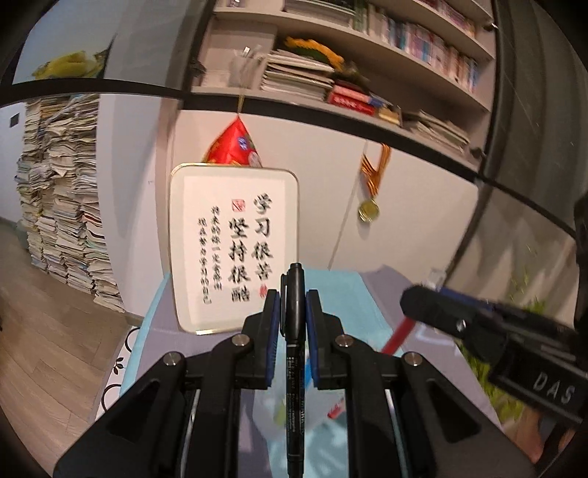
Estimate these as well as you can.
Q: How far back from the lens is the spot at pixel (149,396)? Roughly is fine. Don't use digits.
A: five centimetres
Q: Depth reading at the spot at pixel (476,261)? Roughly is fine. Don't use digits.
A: seventy-two centimetres
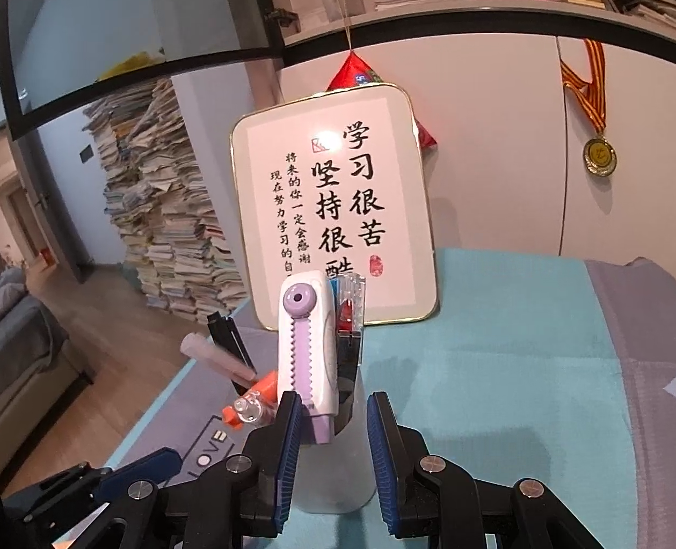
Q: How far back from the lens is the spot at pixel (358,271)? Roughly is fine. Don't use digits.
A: thirty-two centimetres
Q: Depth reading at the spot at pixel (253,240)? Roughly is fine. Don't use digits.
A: thirty-four centimetres
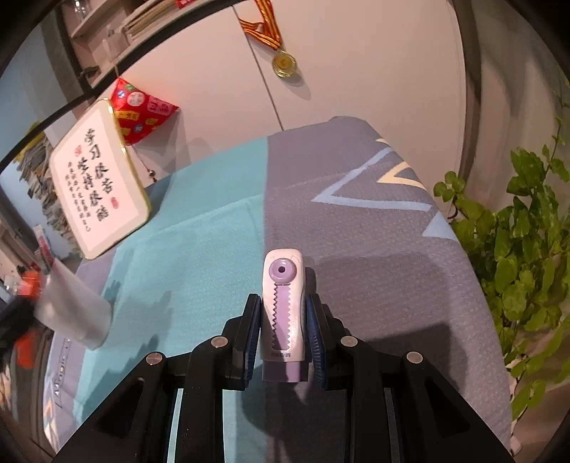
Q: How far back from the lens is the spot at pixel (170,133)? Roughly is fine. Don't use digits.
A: fifty centimetres
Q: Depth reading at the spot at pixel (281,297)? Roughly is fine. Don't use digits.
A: twelve centimetres
